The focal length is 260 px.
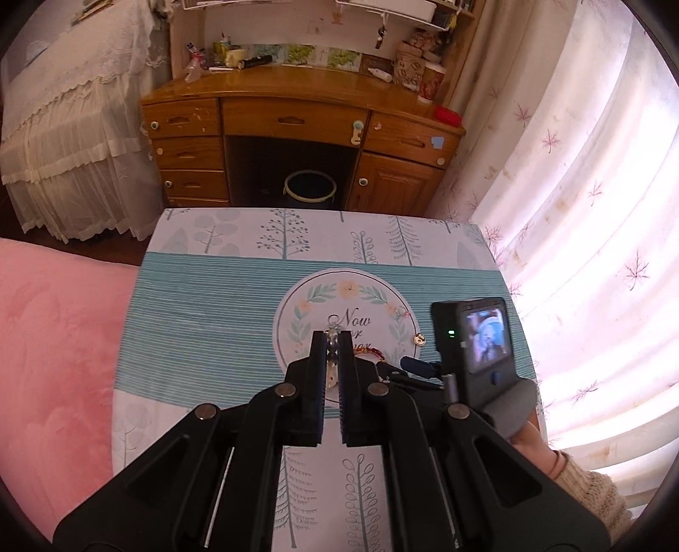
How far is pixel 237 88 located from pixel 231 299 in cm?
73.9

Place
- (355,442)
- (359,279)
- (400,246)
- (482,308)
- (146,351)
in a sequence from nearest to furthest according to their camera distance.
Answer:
1. (355,442)
2. (482,308)
3. (146,351)
4. (359,279)
5. (400,246)

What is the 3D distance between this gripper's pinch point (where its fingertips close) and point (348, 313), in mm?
230

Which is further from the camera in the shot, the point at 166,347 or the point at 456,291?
the point at 456,291

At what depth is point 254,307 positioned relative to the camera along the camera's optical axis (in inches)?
13.39

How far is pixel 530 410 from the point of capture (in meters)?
0.125

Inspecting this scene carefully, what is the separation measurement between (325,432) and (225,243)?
1.032 ft

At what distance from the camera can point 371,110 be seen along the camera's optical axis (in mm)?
715

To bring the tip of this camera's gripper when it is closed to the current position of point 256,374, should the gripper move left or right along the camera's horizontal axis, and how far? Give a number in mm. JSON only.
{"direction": "left", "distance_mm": 93}

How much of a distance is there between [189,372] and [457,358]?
0.298m

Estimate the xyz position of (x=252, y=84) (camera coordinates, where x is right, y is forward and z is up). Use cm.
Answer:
(-28.2, 71.4, 63.5)

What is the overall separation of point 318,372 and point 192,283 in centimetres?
32.7

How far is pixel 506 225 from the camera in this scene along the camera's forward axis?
620 mm

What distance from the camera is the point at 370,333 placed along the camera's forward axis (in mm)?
344

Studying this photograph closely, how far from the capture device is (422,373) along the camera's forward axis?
0.899ft

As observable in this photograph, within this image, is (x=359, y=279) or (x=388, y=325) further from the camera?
(x=359, y=279)

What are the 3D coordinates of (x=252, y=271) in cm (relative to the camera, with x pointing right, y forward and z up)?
(-11.9, 37.1, -0.7)

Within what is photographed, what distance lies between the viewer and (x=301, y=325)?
337 millimetres

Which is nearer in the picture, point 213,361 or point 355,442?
point 355,442

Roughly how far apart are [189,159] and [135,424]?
3.120ft

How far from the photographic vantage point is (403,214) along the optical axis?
3.541ft

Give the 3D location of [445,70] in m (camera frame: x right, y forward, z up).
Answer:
(0.438, 0.727, 0.765)

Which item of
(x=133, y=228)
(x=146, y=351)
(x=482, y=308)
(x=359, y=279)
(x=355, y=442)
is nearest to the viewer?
(x=355, y=442)

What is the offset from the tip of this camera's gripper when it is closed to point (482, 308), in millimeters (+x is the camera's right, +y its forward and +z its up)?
(119, 50, 2)

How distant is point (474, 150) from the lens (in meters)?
0.707

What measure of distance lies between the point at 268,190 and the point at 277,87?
577 mm

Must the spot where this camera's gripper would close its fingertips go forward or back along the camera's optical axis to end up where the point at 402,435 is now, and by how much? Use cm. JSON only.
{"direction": "back", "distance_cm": 7.2}
